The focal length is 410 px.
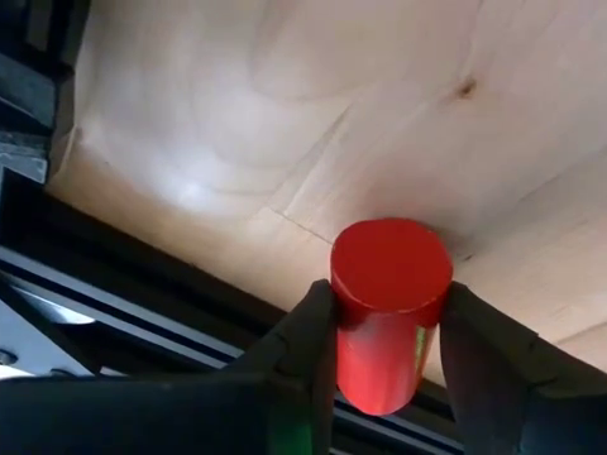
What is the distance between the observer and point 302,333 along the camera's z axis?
7.5 centimetres

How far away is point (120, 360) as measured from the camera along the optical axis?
16.4cm

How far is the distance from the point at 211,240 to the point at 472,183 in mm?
77

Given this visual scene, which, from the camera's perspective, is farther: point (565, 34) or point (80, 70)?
point (80, 70)

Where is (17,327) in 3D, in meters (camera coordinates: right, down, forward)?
(-0.089, 0.031, 0.134)

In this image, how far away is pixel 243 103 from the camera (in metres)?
0.092

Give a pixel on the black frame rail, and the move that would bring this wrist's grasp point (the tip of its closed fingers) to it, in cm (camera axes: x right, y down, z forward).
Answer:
(120, 291), offset (-7.2, -0.2, 1.4)

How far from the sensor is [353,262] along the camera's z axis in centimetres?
9.9

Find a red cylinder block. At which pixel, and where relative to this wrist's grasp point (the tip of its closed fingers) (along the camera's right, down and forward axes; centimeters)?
(391, 259), offset (0.2, -1.2, -0.9)

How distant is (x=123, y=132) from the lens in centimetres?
10.4

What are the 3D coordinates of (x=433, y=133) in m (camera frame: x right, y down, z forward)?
(0.029, -0.021, 0.088)

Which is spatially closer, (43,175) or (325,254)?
(43,175)

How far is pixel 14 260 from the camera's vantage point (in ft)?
0.373

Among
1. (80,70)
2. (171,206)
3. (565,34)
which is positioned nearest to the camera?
(565,34)

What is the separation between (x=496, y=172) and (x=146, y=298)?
10.3 centimetres

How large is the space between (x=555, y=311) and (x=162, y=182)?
0.410 feet

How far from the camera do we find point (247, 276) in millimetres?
138

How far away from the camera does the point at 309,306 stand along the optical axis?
0.291 ft

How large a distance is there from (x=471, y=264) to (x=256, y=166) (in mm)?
67
